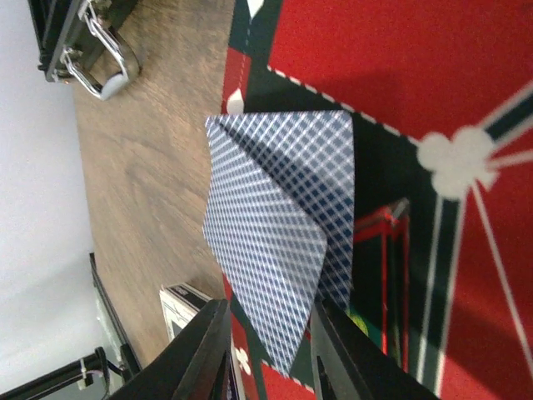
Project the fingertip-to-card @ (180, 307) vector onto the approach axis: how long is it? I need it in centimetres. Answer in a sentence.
The card @ (180, 307) lies ahead of the gripper tips, along the gripper axis, by 7.6 cm.
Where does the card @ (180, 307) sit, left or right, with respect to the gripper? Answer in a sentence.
The side of the gripper that the card @ (180, 307) is on is the left.
